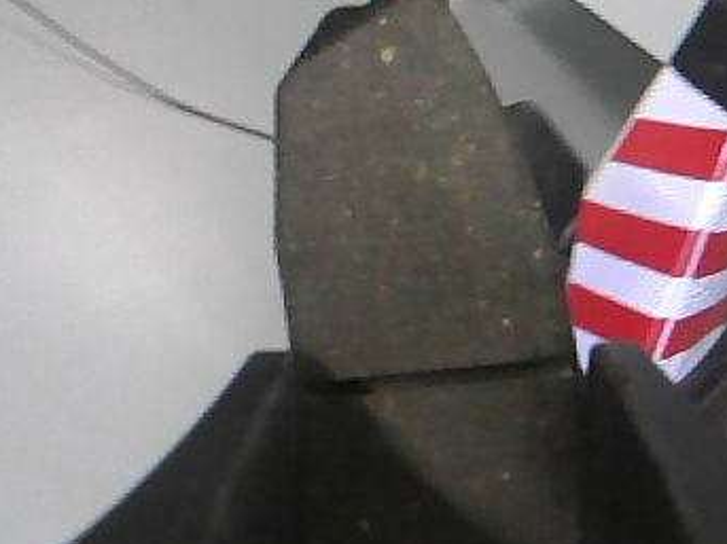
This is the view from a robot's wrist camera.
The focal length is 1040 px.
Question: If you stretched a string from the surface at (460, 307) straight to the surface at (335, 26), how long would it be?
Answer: approximately 4.4 cm

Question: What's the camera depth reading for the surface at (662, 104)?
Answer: approximately 98.5 cm

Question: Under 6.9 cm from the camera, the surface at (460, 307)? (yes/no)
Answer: no

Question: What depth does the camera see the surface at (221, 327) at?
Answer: approximately 133.6 cm

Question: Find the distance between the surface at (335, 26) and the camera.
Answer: approximately 14.0 cm

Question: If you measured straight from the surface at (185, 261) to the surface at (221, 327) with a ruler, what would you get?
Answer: approximately 11.4 cm

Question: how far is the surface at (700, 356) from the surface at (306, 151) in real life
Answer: approximately 120.6 cm

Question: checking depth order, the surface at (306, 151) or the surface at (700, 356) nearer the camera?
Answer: the surface at (306, 151)

